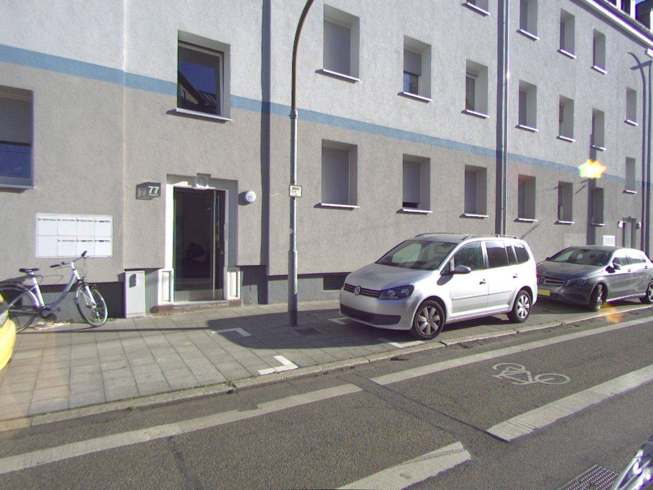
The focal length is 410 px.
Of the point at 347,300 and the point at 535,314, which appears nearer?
the point at 347,300

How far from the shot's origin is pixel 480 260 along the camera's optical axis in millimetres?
7236

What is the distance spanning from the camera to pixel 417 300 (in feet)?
20.3

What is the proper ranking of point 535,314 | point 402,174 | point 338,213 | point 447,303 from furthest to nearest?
point 402,174, point 338,213, point 535,314, point 447,303

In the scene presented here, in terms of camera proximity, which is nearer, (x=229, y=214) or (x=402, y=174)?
(x=229, y=214)

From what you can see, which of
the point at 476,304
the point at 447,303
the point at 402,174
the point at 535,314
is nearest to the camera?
the point at 447,303

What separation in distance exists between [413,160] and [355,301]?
6.05m

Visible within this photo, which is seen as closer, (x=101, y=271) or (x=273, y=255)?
(x=101, y=271)

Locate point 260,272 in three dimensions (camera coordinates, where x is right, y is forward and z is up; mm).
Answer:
(-1428, 8845, -563)

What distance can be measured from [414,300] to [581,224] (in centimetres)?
1283

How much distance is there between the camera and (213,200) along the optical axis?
28.0ft

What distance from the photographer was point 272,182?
875 cm

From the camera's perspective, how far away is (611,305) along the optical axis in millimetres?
9799

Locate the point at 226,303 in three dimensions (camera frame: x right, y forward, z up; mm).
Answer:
(-2056, 8377, -1151)

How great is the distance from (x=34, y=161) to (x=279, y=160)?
14.2 ft

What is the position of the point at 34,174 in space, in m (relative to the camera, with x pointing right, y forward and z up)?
(-4.68, 6.56, 1.08)

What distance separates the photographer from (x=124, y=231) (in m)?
7.32

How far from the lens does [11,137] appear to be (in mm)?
6679

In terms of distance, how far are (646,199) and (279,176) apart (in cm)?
1890

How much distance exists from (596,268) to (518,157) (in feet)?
17.3

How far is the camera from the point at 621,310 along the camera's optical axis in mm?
9241

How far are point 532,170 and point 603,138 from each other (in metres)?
5.72

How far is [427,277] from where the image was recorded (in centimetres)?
634
